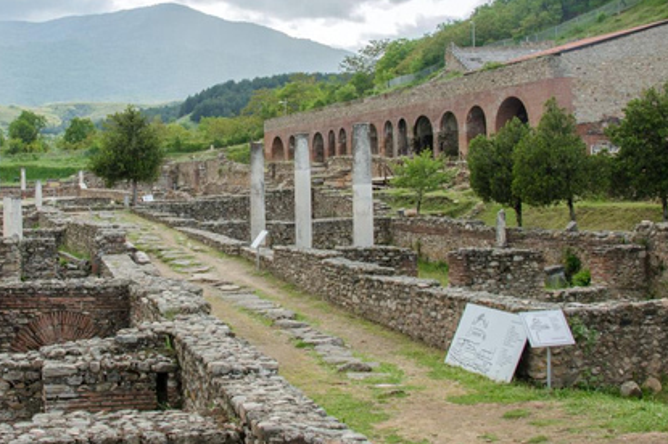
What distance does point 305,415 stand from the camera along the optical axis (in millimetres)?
5033

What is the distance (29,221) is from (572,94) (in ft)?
94.7

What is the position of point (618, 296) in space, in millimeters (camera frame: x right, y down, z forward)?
(4898, 1272, 14810)

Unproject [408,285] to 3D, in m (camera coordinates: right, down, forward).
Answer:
(0.93, 0.81, 10.56)

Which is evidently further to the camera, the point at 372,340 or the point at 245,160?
the point at 245,160

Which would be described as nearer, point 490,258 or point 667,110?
point 490,258

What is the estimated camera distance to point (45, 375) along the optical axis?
643 cm

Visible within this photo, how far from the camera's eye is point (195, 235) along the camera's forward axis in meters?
20.5

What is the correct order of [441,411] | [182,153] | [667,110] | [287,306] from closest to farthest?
1. [441,411]
2. [287,306]
3. [667,110]
4. [182,153]

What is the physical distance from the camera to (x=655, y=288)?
17240mm

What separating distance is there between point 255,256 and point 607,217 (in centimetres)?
1321

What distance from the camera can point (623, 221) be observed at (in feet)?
81.0

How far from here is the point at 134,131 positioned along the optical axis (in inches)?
1315

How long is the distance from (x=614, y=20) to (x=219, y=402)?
65338 mm

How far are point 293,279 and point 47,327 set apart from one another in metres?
5.25

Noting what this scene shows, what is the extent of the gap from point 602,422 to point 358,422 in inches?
75.8

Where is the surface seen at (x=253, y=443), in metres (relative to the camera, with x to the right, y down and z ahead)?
(-0.50, 1.35, 4.93)

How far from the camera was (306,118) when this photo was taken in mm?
66933

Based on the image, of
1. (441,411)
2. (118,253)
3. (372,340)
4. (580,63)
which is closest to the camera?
(441,411)

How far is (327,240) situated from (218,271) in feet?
21.8

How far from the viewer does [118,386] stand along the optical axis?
268 inches

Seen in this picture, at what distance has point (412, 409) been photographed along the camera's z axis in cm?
720
